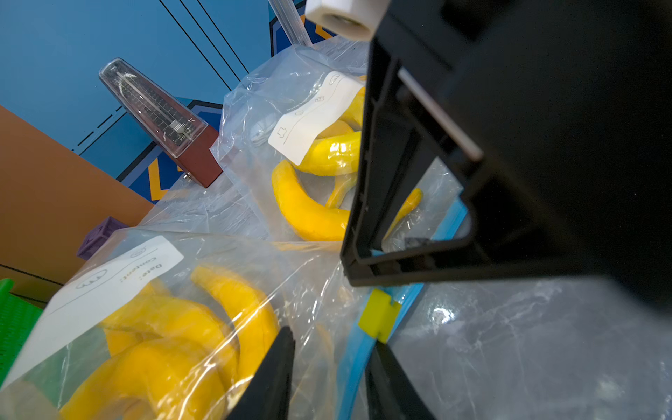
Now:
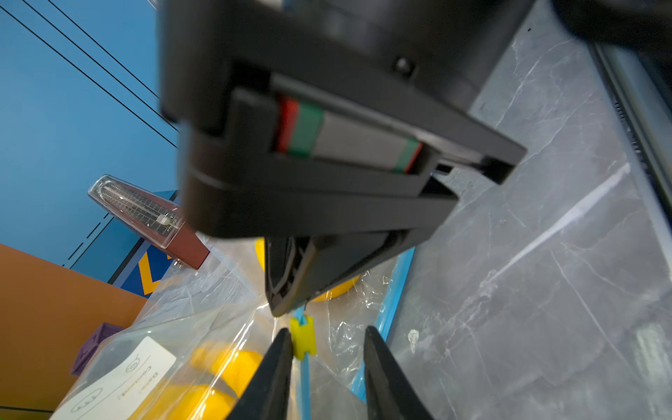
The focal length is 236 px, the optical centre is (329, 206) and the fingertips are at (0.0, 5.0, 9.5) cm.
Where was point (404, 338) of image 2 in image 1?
[427, 316]
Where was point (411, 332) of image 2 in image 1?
[438, 311]
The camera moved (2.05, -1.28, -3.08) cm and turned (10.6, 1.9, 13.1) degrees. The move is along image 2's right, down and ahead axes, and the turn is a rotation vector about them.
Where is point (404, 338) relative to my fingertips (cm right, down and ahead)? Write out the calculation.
In image 1: (427, 316)
Lens distortion: small
Corrected for the turn = (427, 316) rotated by (-10.6, -1.9, -13.1) degrees = (457, 344)
Parallax in x = 457 − 404 = 53 px
Pixels from centre = 457 − 329 = 128 px
Depth = (focal length × move right − pixels from centre × move ahead) ÷ parallax = (236 × 2.05 − 128 × (-3.08)) ÷ 53 = (483.8 − (-394.24)) ÷ 53 = 878.04 ÷ 53 = 16.6 cm
Right of the camera ≈ 5.3 cm
Down from the camera ≈ 8.8 cm
From the fingertips = (right, down, depth) − fingertips = (5.3, 8.8, 16.6) − (0.0, 5.0, 9.5) = (5.3, 3.8, 7.1) cm
If I closed now, would that point be between the fingertips? no
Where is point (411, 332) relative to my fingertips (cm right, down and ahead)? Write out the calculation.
In image 1: (438, 311)
Lens distortion: small
Corrected for the turn = (438, 311) rotated by (-10.6, -1.9, -13.1) degrees = (466, 336)
Parallax in x = 466 − 411 = 55 px
Pixels from centre = 466 − 329 = 137 px
Depth = (focal length × move right − pixels from centre × move ahead) ÷ parallax = (236 × 2.05 − 137 × (-3.08)) ÷ 55 = (483.8 − (-421.96)) ÷ 55 = 905.76 ÷ 55 = 16.5 cm
Right of the camera ≈ 5.8 cm
Down from the camera ≈ 8.3 cm
From the fingertips = (right, down, depth) − fingertips = (5.8, 8.3, 16.5) − (0.0, 5.0, 9.5) = (5.8, 3.3, 7.0) cm
If I closed now, would that point be between the fingertips? no
